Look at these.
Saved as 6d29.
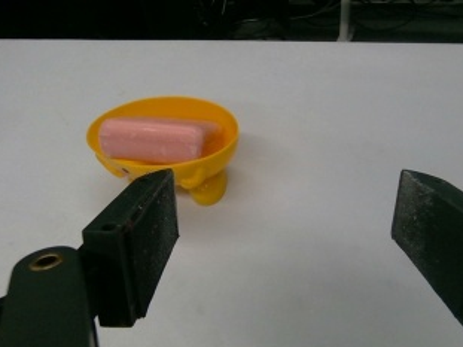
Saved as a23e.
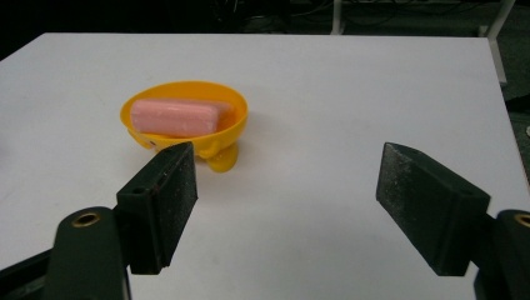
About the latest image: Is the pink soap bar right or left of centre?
Left

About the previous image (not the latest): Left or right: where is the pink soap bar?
Left

